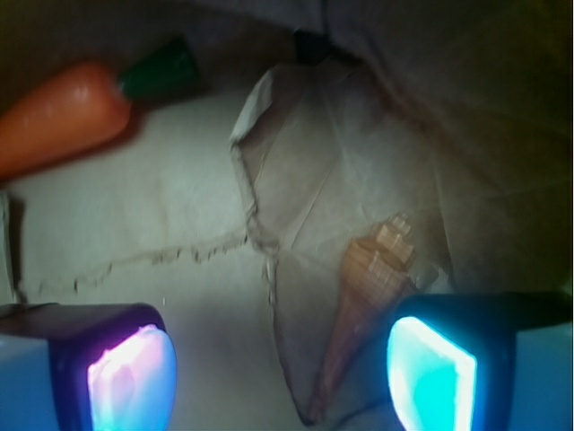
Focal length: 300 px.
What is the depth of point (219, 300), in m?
0.126
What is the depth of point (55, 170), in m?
0.127
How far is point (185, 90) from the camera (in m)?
0.134
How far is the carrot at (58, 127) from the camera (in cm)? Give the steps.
Physical span ≈ 3.0 cm
Edge pixels: (39, 87), (72, 154)
Span in the image = √((72 - 39)² + (154 - 87)²) = 75 px
Distance = focal length × physical span / span in the image = 300 × 3.0 / 75 = 12.0 cm
